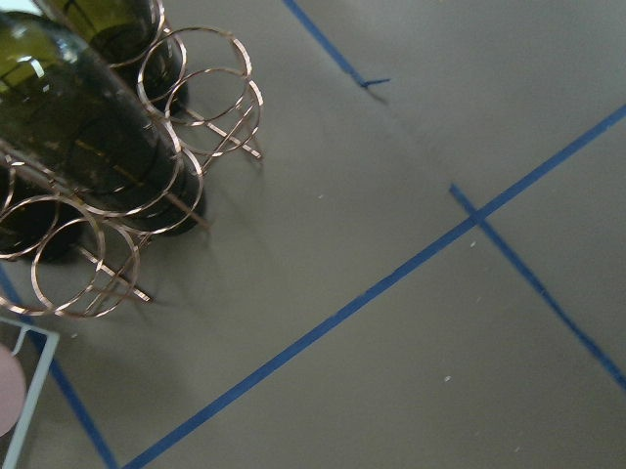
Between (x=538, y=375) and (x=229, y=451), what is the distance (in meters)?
0.275

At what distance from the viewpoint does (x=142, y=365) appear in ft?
1.342

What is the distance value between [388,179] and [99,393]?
0.331 metres

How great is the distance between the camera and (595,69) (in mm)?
463

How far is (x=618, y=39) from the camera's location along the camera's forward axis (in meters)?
0.471

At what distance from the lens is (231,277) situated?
1.395 ft

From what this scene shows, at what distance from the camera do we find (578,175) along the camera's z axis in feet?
1.436

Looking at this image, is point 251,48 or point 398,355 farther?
point 251,48

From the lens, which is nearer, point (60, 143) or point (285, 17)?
point (60, 143)

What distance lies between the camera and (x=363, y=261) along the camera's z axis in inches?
16.73

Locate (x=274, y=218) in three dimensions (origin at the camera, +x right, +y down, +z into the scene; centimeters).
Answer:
(-3.8, -1.8, 43.7)

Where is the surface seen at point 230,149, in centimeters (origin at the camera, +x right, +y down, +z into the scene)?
(-8.2, -8.6, 44.9)

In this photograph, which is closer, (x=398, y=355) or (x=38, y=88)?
(x=38, y=88)

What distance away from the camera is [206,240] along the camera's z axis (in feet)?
1.423

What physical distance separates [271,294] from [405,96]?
24.1 centimetres

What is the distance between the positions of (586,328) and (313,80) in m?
0.349

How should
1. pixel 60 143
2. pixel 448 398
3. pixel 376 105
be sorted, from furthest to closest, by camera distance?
pixel 376 105 > pixel 448 398 > pixel 60 143

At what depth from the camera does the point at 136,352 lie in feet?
1.351

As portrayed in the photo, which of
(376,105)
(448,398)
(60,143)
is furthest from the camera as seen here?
(376,105)

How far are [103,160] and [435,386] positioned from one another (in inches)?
12.49

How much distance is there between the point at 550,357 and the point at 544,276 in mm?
72

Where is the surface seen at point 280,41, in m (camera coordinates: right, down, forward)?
(-0.035, -0.207, 0.481)

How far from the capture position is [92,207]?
0.326 meters
